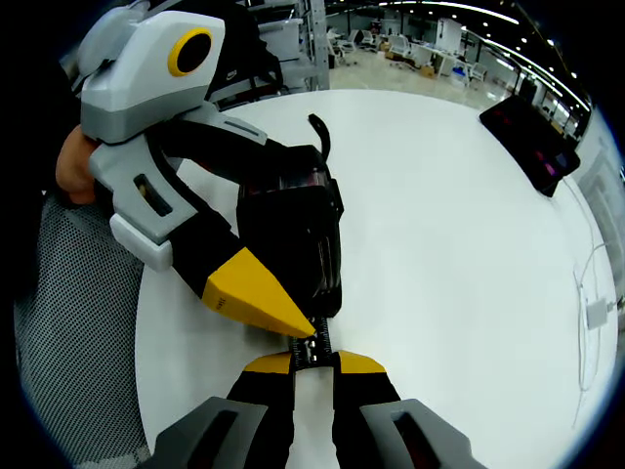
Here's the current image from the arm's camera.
Prompt: In three-dimensional space, how far apart are the blade located at (314, 344) and the tape measure located at (288, 224) (millimeters)? Roughly is fine. Leave out the unit.
Response: 65

Prompt: In three-dimensional space, how far apart are point (185, 401) and point (465, 225) (millimeters)? Roughly is fine. Leave out the unit.
Response: 283

Prompt: In three-dimensional space, how far apart are point (261, 413) and point (327, 400) (millimeters)? Roughly is fine. Leave out the unit.
Response: 80

